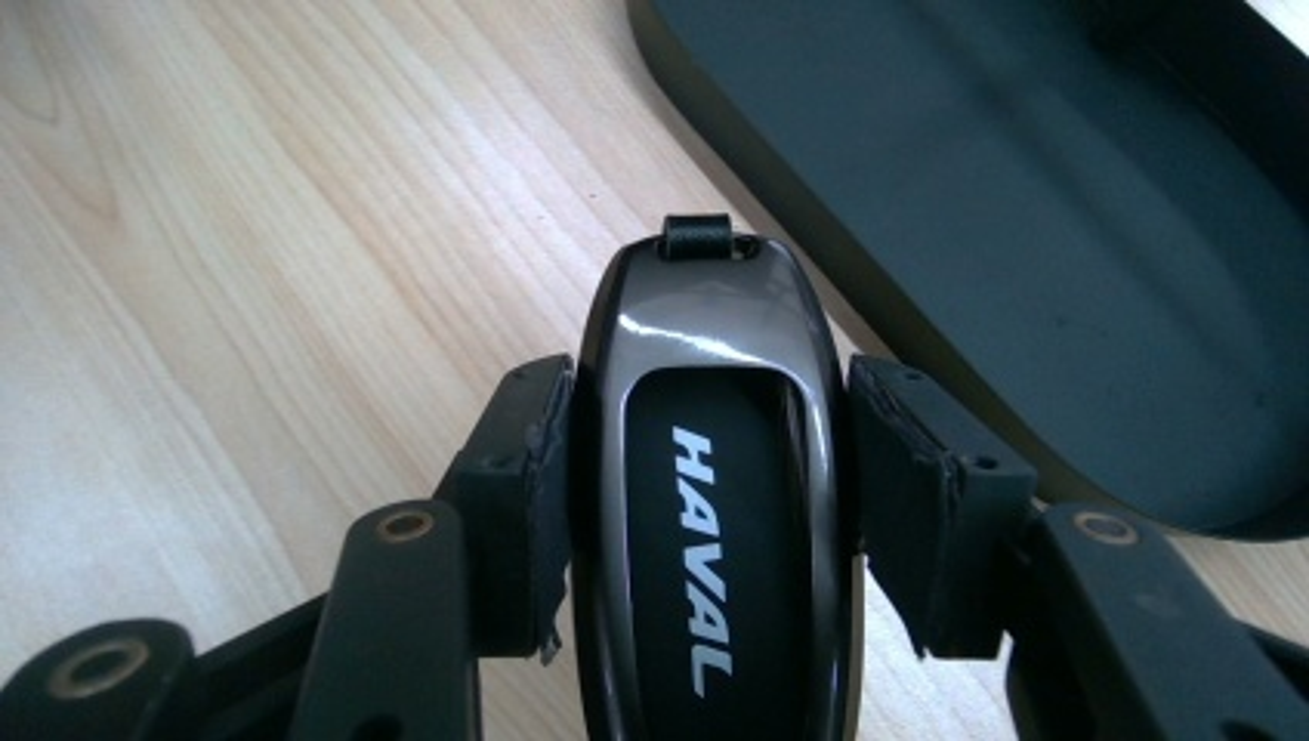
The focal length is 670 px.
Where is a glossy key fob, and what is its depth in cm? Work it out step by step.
Location: (714, 575)
Endpoints: (578, 477), (838, 477)
Size in the image = 838 - 578 = 260 px
Physical size ≈ 3.3 cm
Distance = focal length × physical size / size in the image = 670 × 3.3 / 260 = 8.5 cm
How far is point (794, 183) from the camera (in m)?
0.20
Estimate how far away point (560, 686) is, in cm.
18.3
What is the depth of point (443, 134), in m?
0.22
